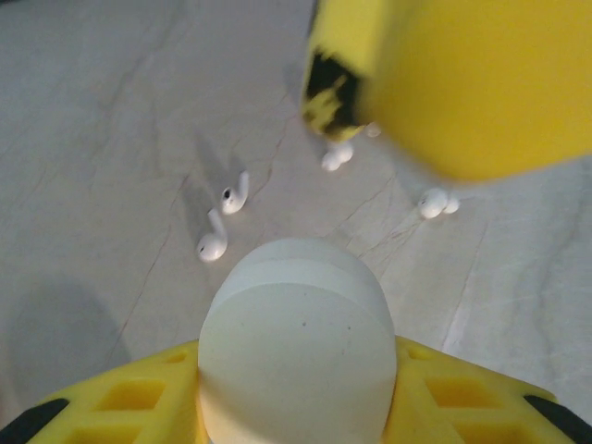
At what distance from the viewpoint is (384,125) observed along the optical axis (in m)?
0.036

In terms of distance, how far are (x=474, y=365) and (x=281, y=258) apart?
0.143 feet

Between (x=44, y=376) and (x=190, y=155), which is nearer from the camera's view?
(x=44, y=376)

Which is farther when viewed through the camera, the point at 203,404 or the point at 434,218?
the point at 434,218

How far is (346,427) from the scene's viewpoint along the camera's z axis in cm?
6.7

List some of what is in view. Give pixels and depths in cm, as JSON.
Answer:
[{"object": "desk", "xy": [92, 139], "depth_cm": 23.9}]

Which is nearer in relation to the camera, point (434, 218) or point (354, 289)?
point (354, 289)

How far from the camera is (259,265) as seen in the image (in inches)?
2.89

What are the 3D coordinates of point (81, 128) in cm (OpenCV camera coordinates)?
(-14.0, -6.4, 24.2)

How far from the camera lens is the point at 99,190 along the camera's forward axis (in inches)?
8.84

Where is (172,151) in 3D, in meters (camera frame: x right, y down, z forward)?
(-0.079, -0.048, 0.242)

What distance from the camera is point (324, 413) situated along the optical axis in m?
0.067

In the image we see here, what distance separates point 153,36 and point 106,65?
4.4 centimetres

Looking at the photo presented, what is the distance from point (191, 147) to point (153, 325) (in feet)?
0.383

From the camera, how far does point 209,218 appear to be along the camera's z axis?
221 mm

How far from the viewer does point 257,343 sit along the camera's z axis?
6.6 cm

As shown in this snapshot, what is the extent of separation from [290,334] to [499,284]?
0.686 feet

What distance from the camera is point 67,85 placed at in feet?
0.837
